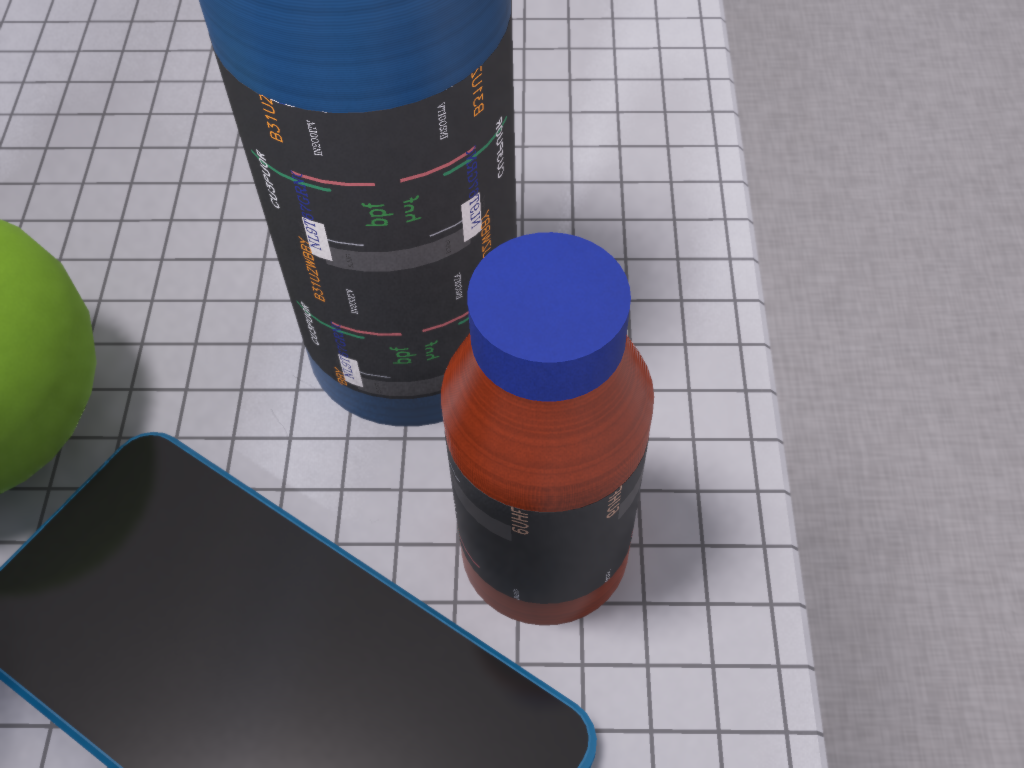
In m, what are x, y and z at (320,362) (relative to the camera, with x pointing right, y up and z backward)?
(-0.053, 0.006, -0.305)

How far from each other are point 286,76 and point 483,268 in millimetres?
53

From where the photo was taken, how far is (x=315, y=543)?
0.288 metres

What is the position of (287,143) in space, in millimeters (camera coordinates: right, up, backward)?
(-46, 49, -227)

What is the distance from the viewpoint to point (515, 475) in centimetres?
21.9

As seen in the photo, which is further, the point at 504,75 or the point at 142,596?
the point at 142,596

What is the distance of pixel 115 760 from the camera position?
0.259 metres

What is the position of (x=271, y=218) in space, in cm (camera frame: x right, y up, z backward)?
(-5.7, 3.9, -26.0)

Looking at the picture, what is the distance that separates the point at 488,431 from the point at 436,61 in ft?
0.235

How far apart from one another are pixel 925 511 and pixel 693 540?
1.125 meters

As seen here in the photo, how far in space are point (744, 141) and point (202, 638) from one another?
4.952 ft

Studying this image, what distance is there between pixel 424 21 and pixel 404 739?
0.528 feet

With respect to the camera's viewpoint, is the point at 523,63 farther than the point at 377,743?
Yes

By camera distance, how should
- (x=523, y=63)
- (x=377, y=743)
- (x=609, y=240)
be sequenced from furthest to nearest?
(x=523, y=63) → (x=609, y=240) → (x=377, y=743)

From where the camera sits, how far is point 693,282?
0.342m

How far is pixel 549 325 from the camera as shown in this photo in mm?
199

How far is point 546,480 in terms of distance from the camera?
0.218 m

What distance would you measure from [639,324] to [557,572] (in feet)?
0.342

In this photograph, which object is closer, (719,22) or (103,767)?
(103,767)

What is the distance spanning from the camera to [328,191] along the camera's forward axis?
23.5 centimetres

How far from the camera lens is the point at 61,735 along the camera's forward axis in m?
0.270

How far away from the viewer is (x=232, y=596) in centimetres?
28.0

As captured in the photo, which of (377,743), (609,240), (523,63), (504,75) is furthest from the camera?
(523,63)
